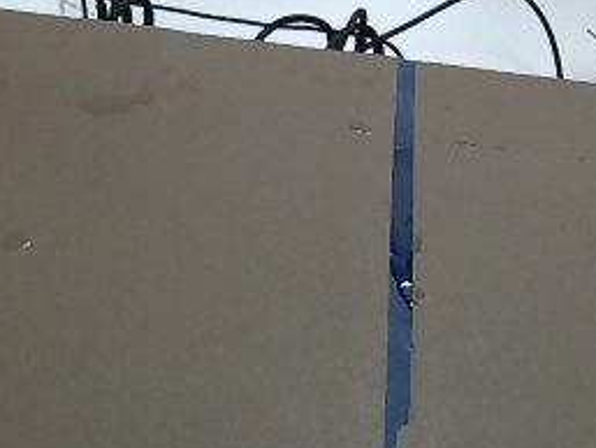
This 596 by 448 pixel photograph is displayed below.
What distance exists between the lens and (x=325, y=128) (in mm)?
560

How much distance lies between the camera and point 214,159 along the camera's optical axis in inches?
20.81

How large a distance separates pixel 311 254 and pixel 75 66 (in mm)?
188

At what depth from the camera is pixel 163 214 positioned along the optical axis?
19.42 inches

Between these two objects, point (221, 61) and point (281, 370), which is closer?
point (281, 370)

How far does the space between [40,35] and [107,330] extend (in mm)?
235

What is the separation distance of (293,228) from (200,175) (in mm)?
56

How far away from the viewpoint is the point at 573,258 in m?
0.502

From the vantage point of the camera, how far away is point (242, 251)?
1.575 ft

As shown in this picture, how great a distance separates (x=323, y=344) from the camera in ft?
1.452

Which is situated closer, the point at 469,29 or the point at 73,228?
the point at 73,228

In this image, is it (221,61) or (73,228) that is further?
(221,61)

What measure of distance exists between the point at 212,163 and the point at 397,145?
0.323 feet

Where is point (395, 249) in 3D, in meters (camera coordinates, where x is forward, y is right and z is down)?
(0.494, 0.044, 0.011)

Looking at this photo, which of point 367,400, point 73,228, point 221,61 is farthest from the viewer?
point 221,61

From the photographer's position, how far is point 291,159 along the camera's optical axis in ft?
1.757

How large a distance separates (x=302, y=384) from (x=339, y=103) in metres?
0.201

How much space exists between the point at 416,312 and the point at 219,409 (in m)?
0.101

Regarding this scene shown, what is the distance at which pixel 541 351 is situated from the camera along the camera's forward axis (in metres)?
0.454

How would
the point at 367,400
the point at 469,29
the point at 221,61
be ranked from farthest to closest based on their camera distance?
the point at 469,29 > the point at 221,61 > the point at 367,400

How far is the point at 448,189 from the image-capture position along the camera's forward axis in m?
0.532

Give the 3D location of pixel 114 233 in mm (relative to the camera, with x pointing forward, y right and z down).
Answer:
(479, -82, 4)

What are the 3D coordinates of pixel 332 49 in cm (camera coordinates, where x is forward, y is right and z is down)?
(62.0, 2.0, -10.1)
